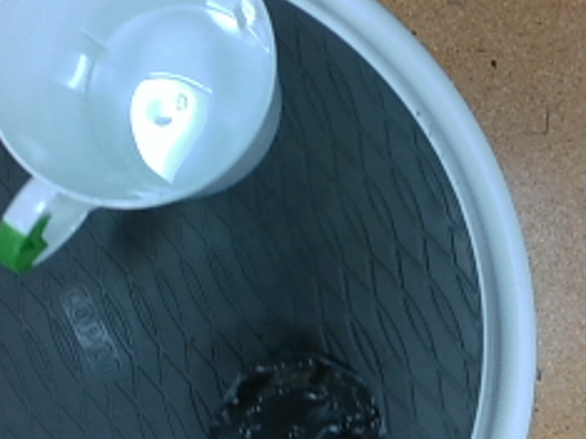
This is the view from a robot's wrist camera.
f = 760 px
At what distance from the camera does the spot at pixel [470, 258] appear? around 0.264 metres
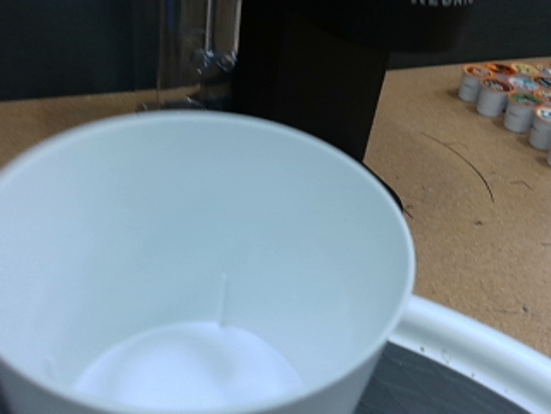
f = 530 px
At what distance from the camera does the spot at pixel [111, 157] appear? around 0.109 metres
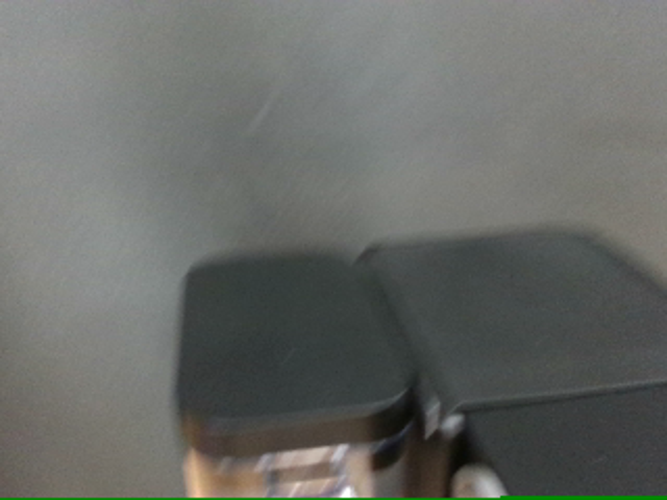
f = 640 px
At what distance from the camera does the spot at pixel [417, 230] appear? around 0.416 metres
